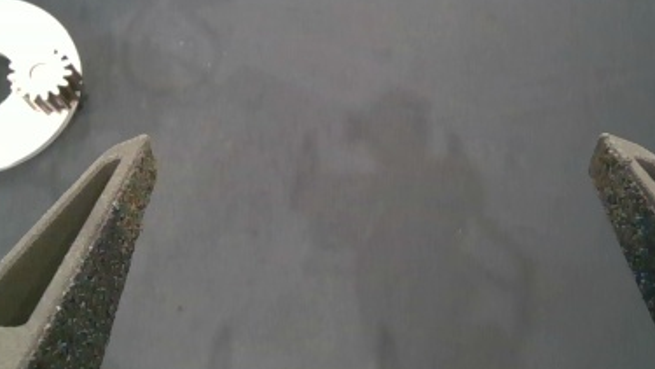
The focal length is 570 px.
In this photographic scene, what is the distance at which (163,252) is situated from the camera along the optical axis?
38.4cm

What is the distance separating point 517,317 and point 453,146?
0.130 metres

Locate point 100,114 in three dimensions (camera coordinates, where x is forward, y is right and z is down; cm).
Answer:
(40.8, -16.5, -5.1)

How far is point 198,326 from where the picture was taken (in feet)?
1.223

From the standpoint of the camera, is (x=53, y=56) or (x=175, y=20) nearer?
(x=53, y=56)

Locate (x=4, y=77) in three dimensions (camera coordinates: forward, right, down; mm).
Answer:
(409, -237, -78)

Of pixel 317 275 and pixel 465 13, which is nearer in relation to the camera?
pixel 317 275

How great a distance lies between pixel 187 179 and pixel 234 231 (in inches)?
2.00

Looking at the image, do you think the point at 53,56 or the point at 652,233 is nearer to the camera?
the point at 652,233

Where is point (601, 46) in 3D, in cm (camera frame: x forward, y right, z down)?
(45.8, 22.1, -11.2)

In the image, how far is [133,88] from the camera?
41.6cm

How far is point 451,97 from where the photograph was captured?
17.10 inches

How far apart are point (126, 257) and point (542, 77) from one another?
0.408 m

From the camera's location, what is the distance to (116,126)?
0.406 m

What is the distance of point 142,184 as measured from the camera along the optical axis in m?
0.116

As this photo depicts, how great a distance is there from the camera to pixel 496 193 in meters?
0.416

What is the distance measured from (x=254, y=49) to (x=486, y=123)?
0.608ft

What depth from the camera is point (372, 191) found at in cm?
40.8

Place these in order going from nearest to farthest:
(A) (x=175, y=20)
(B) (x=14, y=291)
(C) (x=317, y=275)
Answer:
(B) (x=14, y=291)
(C) (x=317, y=275)
(A) (x=175, y=20)

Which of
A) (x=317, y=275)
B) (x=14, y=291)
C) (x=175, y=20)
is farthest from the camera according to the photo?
(x=175, y=20)

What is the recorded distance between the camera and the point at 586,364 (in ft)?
1.269

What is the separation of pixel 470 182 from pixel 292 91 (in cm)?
14.8

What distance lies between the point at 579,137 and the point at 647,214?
0.359m
